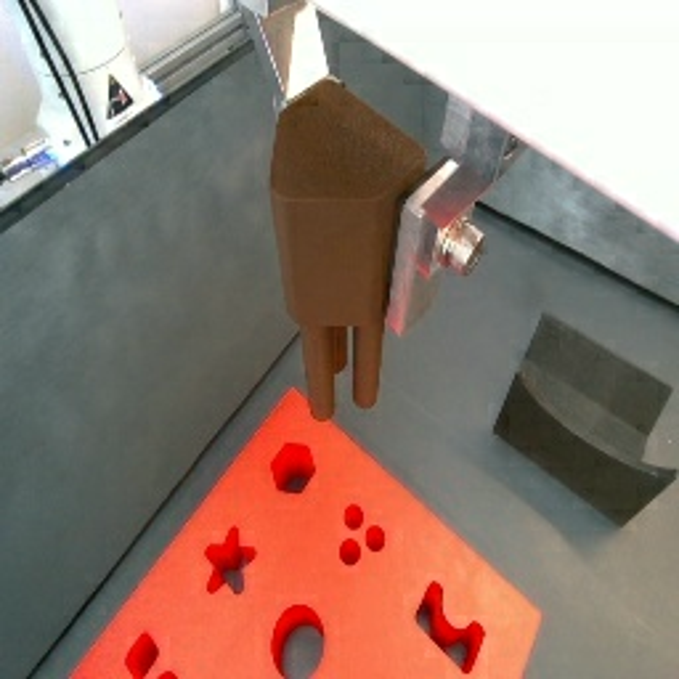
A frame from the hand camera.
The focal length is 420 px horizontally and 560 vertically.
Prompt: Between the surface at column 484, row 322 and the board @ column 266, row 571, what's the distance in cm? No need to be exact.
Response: 31

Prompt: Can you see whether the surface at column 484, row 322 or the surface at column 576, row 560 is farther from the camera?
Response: surface at column 484, row 322

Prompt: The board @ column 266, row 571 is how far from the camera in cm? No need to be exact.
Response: 30

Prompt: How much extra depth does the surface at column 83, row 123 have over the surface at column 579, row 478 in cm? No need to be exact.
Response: 12

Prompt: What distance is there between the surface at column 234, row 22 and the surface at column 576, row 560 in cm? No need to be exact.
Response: 96

